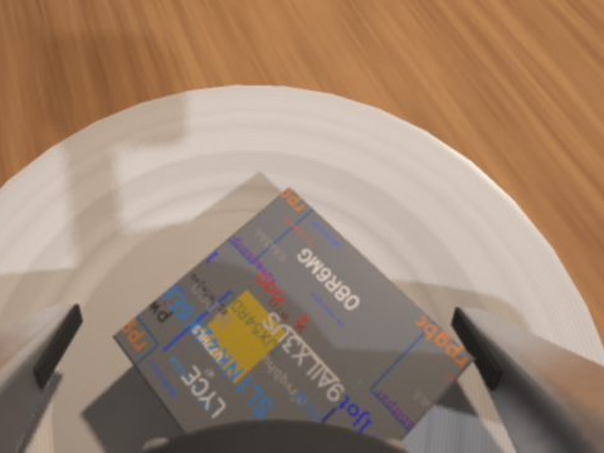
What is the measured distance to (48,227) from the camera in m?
0.14

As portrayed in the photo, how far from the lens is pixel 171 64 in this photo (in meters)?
0.19

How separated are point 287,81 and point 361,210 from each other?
0.240 ft

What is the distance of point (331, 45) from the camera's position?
0.19 metres

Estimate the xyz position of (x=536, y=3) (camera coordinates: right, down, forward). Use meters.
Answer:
(0.109, -0.104, 0.204)

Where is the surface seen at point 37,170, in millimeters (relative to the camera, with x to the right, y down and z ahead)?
(-95, -20, 142)

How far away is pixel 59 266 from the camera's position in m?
0.14

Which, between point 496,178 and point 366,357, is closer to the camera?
point 366,357

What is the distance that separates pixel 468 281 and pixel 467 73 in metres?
0.10

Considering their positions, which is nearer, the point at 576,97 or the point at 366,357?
the point at 366,357

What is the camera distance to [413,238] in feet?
0.48

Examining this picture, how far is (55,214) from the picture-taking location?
142 millimetres

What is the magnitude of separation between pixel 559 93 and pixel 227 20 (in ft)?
0.49

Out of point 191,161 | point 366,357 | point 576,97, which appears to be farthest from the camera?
point 576,97

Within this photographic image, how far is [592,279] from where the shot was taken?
0.502 feet

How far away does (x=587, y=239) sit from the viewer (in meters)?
0.16

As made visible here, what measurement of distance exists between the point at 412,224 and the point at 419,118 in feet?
0.18
